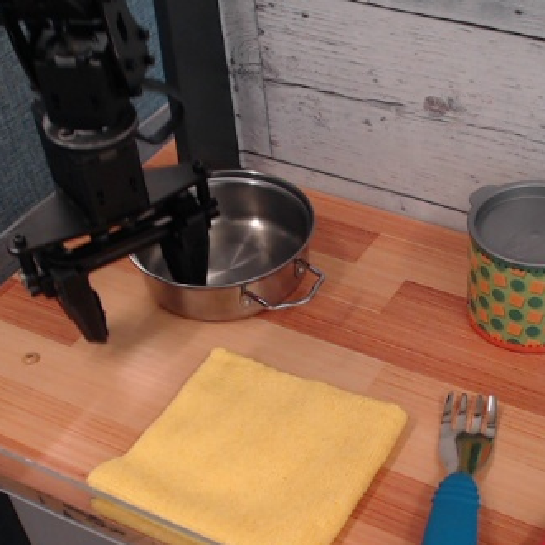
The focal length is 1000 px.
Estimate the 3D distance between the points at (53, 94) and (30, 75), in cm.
1.3
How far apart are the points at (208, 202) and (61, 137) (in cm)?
8.9
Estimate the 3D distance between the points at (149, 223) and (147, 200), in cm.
2.2
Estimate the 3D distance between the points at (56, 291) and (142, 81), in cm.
10.6
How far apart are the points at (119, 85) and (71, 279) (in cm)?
9.2
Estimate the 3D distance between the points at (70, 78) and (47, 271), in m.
0.095
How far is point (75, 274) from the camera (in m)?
0.461
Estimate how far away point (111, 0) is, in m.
0.389
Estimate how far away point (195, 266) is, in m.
0.506
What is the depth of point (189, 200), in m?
0.489
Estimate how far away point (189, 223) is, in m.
0.486
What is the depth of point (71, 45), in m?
0.412
